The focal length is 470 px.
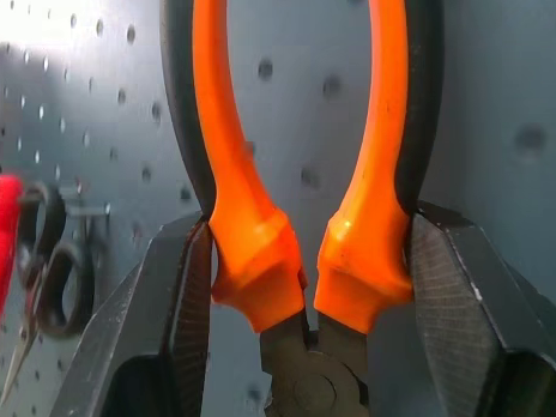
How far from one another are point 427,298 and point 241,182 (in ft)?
0.13

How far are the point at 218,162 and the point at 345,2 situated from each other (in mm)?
58

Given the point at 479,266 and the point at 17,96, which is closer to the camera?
the point at 479,266

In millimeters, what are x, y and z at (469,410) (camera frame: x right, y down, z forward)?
(28, 29, 71)

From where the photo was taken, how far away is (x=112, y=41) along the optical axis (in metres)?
0.18

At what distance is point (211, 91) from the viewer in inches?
3.16

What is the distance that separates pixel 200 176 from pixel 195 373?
0.03 m

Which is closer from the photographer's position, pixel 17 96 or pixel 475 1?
pixel 475 1

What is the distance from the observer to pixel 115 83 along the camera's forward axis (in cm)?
18.2

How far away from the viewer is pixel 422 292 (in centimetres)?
8.9

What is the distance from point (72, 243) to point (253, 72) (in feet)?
0.38

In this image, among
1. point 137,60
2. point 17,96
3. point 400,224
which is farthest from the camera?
point 17,96

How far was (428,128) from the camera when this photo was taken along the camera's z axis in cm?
8.5

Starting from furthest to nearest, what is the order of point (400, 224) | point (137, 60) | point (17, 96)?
1. point (17, 96)
2. point (137, 60)
3. point (400, 224)

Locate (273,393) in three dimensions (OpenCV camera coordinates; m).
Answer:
(-0.001, 0.037, 0.098)

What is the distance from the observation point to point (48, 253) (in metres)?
0.20

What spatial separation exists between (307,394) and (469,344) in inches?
1.50

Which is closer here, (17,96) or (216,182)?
(216,182)

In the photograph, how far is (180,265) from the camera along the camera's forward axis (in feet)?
0.25

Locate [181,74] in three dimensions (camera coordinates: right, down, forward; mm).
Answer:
(-16, -23, 79)

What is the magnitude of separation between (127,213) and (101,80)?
0.06 metres

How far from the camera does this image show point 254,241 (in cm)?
8.8

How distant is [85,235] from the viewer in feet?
0.67
